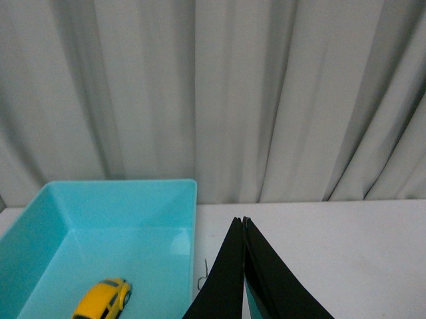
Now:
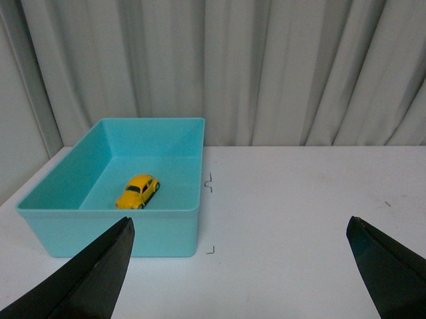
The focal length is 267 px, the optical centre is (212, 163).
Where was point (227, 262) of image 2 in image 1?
hidden
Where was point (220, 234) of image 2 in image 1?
hidden
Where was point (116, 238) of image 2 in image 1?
on the gripper
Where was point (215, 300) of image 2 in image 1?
out of view
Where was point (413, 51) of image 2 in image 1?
out of view
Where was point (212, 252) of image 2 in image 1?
hidden
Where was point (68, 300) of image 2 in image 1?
on the gripper
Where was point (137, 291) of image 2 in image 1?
out of view
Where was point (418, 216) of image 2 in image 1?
out of view
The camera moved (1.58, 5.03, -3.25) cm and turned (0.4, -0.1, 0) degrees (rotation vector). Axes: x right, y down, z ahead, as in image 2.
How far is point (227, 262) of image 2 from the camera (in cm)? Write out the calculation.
Match in image 1: hidden, so can't triangulate
Estimated depth ≈ 38.9 cm
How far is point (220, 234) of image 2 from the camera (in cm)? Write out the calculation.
Match in image 1: hidden, so can't triangulate
Estimated depth ≈ 43.3 cm
